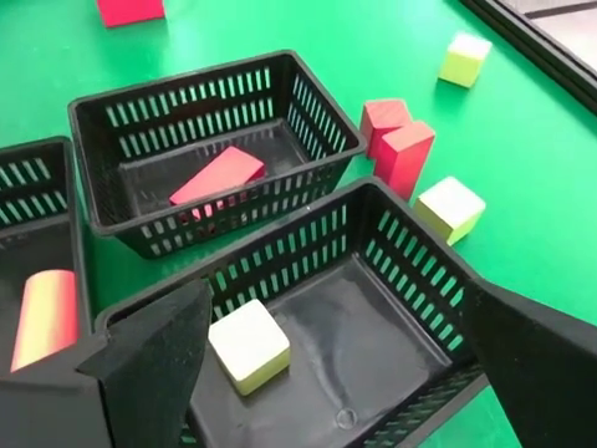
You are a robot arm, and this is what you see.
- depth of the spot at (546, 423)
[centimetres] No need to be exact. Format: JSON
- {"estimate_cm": 7}
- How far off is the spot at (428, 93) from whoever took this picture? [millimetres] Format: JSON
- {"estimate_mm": 350}
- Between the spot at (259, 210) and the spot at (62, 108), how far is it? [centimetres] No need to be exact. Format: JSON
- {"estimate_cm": 20}
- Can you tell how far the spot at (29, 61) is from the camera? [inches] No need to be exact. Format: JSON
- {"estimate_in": 14}
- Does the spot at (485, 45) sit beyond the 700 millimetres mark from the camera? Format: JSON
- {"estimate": false}
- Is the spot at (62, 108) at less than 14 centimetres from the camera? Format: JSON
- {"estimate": false}
